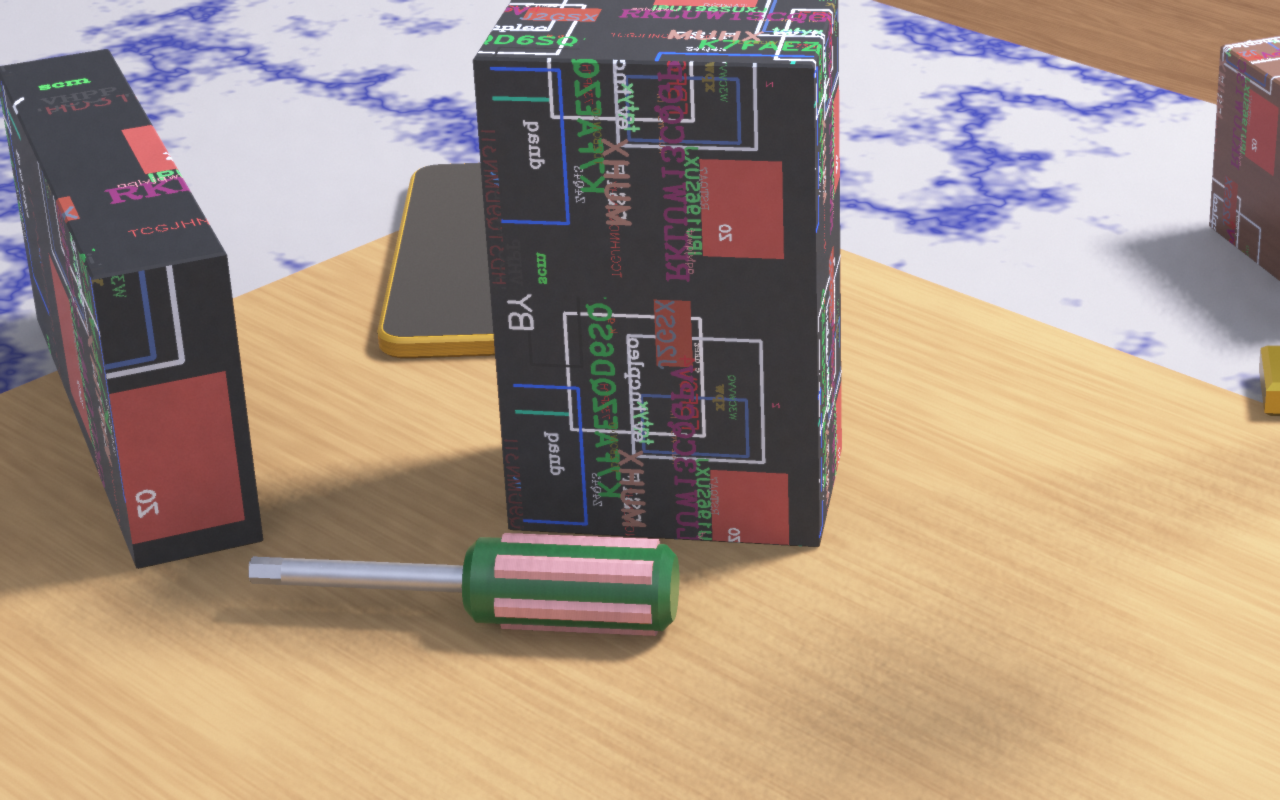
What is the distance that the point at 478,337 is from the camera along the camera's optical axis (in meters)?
0.903

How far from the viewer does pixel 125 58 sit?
46.54 inches

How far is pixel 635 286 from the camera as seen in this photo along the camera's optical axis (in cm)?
75.6

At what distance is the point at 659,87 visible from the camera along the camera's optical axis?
2.380ft

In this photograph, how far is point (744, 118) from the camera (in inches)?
28.56

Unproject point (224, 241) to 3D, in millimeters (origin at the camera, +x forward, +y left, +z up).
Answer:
(1002, 157, 60)

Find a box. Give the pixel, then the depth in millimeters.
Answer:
(665, 265), 751 millimeters

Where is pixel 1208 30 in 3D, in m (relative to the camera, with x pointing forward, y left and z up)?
(2.941, -0.631, 0.410)

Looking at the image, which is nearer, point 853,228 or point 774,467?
point 774,467

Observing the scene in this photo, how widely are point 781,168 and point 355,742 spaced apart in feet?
0.638

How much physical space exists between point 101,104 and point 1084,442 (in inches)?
13.21

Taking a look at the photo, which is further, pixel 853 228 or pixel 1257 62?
pixel 853 228

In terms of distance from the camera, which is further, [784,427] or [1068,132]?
[1068,132]

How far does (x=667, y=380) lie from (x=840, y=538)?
74 millimetres

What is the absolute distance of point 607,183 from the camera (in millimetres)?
742

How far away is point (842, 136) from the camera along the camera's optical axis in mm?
1067

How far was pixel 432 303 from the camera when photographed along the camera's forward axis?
3.039ft

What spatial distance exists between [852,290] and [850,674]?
24.2 centimetres
